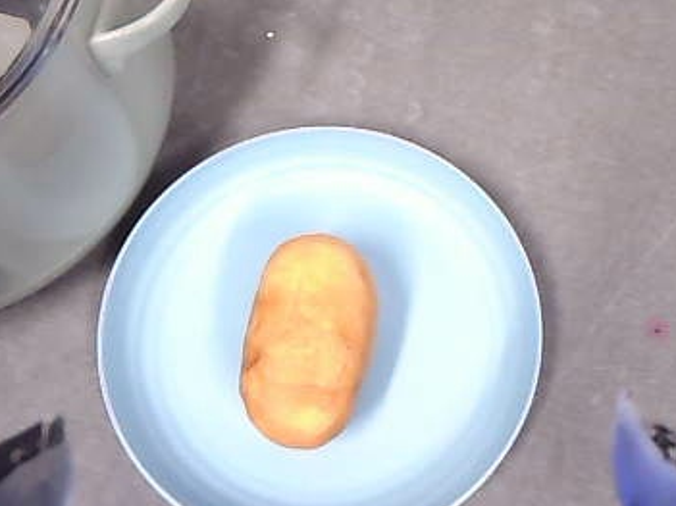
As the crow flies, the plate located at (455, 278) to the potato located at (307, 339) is 9.5 cm.
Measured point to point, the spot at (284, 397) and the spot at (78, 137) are 13.5 cm apart.
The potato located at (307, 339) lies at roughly 35.5 cm from the camera.
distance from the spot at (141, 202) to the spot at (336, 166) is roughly 10.2 cm
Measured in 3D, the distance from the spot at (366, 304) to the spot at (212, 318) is 8.8 cm.
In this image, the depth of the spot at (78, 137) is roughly 35.6 cm.
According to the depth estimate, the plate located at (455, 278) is 41.5 cm from the camera.
